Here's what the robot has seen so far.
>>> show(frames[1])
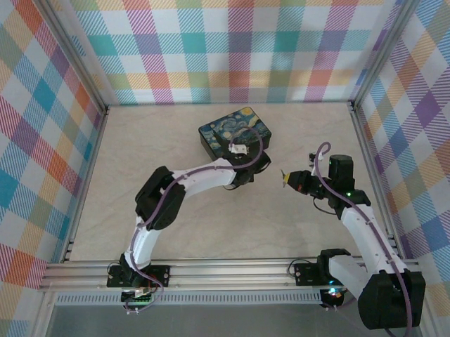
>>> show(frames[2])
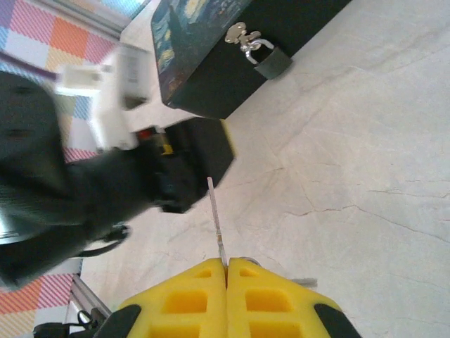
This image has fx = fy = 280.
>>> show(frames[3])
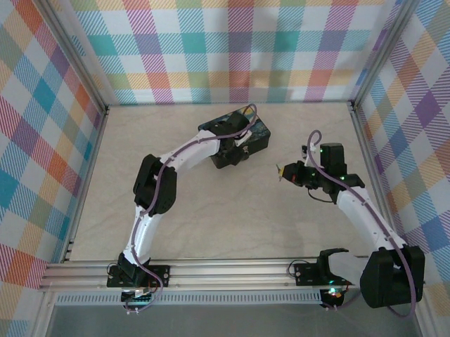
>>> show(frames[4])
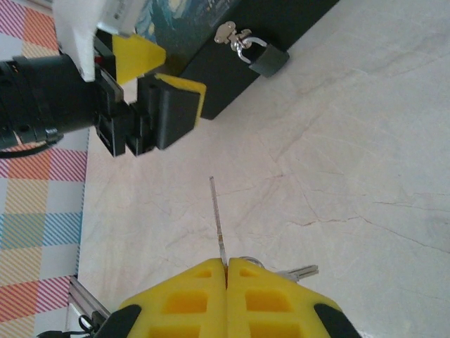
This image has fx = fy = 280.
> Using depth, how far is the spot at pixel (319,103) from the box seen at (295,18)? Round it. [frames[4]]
Straight-line distance, the spot at pixel (319,103) to the box seen at (295,18): 8 cm.
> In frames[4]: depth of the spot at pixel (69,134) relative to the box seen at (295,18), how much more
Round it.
Along the optical axis, the spot at pixel (69,134) lies beyond the box seen at (295,18) by 52 cm.
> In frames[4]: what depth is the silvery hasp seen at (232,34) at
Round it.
The camera is separated from the silvery hasp seen at (232,34) by 24 cm.
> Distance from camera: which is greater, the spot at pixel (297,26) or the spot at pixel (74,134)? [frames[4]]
Measured from the camera, the farther of the spot at pixel (297,26) and the spot at pixel (74,134) is the spot at pixel (74,134).
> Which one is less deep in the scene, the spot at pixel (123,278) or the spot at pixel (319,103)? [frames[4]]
Checking the spot at pixel (123,278) against the spot at pixel (319,103), the one with less depth is the spot at pixel (319,103).
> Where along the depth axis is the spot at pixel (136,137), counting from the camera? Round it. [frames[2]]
The distance from the camera to the spot at pixel (136,137) is 21 cm.
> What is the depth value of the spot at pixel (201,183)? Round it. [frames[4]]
Seen from the camera, the spot at pixel (201,183) lies at a depth of 37 cm.
